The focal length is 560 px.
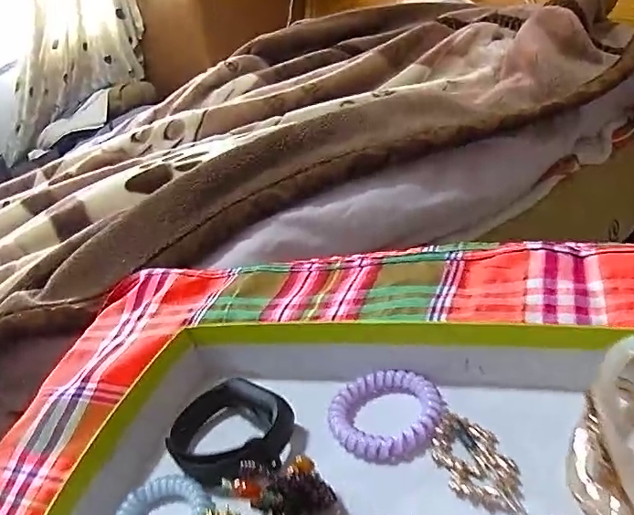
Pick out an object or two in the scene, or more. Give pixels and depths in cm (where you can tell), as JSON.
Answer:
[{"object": "purple coil tie", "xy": [386, 417]}, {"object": "gold clip", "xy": [480, 470], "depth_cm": 19.8}, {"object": "green-rimmed tray", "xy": [444, 333], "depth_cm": 24.2}, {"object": "dark beaded bracelet", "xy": [289, 493]}, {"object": "black band", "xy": [234, 429]}]

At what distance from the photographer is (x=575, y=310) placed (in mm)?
267

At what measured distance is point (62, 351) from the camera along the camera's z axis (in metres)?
0.489

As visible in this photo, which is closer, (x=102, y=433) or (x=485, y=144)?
(x=102, y=433)

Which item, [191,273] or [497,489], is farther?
[191,273]

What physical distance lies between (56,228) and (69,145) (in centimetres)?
152.1

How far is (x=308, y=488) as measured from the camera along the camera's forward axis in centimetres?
19.1

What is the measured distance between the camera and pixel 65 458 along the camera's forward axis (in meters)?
0.289

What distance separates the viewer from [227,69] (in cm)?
134.3

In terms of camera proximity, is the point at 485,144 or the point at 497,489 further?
the point at 485,144

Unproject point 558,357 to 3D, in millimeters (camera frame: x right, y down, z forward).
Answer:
(102, 41, 221)

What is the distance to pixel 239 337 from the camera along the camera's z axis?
0.293 metres

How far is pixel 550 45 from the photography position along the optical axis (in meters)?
0.749

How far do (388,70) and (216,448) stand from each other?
3.034 ft

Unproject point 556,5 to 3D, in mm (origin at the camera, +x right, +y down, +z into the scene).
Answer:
(344, -430, 791)

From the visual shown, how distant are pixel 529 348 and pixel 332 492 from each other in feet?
0.340

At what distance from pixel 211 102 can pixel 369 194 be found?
836mm

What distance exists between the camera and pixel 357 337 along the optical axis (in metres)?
0.262
